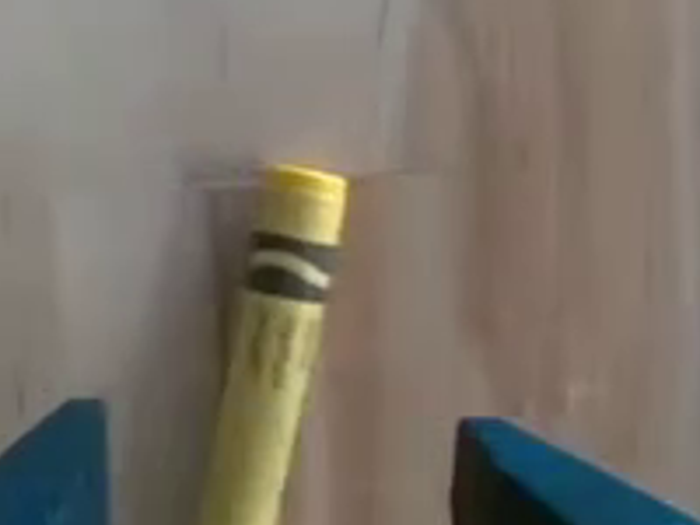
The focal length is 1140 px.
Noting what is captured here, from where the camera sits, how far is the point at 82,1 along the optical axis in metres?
0.12

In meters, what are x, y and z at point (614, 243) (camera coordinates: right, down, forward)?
(0.031, -0.002, 0.140)

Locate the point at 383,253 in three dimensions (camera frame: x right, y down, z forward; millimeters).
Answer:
(3, -1, 134)

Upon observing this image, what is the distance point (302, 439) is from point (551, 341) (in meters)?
0.03

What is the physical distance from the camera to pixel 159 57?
5.01 inches

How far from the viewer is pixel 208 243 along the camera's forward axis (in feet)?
0.42

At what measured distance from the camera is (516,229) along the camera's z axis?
0.452 ft

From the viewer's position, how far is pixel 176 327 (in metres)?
0.13

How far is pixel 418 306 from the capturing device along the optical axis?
0.14 metres

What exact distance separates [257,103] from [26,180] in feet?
0.09

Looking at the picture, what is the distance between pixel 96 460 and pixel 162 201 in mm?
44

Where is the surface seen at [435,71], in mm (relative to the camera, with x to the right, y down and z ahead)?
(9, -22, 134)

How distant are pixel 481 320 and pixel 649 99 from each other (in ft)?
0.11

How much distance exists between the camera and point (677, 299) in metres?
0.14

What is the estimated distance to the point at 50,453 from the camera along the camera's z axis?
0.09m

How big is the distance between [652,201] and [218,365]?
2.18 inches

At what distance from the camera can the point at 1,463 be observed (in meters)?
0.09

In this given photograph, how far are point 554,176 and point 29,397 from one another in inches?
2.61
